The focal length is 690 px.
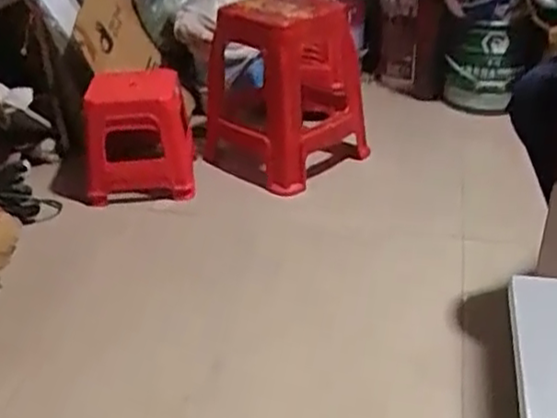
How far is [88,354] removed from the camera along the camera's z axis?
1688mm

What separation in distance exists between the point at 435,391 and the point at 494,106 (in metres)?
1.329

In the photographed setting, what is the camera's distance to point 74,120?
1874mm

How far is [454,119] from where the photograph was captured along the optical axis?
222.9 centimetres

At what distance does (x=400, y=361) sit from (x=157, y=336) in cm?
58.3

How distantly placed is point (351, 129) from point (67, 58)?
2.667 ft

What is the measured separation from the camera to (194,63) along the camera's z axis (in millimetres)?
2067

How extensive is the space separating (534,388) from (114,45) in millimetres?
1732

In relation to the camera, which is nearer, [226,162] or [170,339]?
[170,339]

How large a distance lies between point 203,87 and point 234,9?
0.260 m

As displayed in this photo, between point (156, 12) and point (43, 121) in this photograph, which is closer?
point (43, 121)

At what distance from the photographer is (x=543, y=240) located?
1.303 meters

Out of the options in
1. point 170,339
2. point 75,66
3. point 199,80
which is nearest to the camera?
point 170,339

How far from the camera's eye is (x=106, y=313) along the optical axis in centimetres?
171.7

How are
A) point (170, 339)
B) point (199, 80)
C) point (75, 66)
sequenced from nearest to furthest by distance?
point (170, 339) < point (75, 66) < point (199, 80)

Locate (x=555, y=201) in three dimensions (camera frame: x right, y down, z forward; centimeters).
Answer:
(50.4, -1.4, 125.0)

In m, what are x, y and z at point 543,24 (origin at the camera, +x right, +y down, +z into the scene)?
(0.975, -0.679, 2.530)

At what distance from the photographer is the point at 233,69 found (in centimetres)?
213.1

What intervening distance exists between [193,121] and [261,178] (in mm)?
301

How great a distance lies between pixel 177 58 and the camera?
2.127 metres

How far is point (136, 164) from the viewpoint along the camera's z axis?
1.806m

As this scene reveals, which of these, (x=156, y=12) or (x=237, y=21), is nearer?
(x=237, y=21)

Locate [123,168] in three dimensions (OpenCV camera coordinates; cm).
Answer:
(-39.9, -10.3, 180.0)
